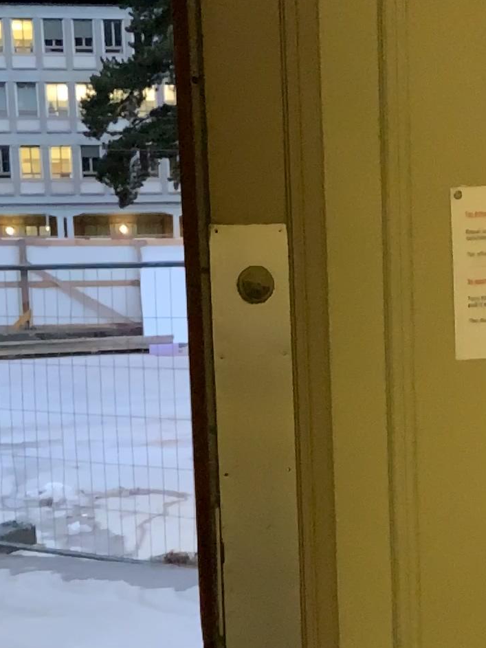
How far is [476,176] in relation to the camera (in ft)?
6.12

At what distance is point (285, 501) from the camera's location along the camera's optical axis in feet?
6.01

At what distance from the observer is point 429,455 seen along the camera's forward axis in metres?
1.86

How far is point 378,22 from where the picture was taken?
72.0 inches

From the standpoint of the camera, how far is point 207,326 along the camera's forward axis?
1.85m

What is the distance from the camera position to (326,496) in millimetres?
1844

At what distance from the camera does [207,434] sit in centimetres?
184

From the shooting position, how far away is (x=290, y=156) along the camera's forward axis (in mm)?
1816

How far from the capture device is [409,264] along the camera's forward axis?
1.85 metres

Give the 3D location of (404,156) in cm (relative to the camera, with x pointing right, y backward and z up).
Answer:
(27, -184, 28)
